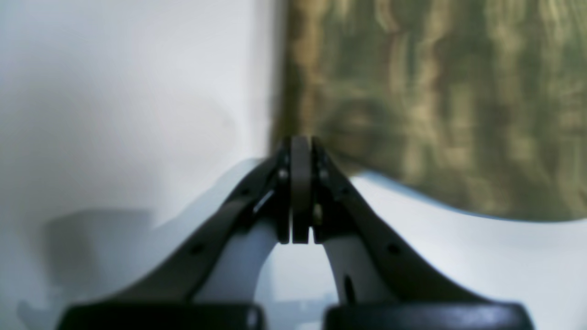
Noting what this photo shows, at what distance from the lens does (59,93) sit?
130mm

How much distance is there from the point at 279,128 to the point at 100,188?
0.339 feet

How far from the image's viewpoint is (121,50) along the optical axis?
13.6cm

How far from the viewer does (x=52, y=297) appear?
0.420ft

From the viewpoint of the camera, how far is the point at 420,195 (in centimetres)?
17.0

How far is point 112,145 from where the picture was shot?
134 mm

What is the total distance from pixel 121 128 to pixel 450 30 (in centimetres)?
22.2

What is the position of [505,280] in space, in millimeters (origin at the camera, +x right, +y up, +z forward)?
(154, -84, 182)

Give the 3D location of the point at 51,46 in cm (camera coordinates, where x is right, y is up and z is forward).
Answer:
(-13.1, 6.4, 12.9)

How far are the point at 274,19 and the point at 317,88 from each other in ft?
0.17

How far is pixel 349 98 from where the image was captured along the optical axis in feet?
0.48

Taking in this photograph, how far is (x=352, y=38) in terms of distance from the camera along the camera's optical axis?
15.0 centimetres

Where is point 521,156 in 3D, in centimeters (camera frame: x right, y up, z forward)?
(16.8, 0.9, 18.6)

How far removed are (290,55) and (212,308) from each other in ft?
0.46

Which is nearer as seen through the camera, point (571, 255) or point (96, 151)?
point (96, 151)

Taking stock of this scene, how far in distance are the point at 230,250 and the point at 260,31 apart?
13.5 cm

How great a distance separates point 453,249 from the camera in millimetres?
174

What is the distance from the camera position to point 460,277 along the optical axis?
17.5 cm

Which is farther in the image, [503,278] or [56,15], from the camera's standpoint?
[503,278]

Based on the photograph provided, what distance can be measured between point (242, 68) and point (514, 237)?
22.7 centimetres
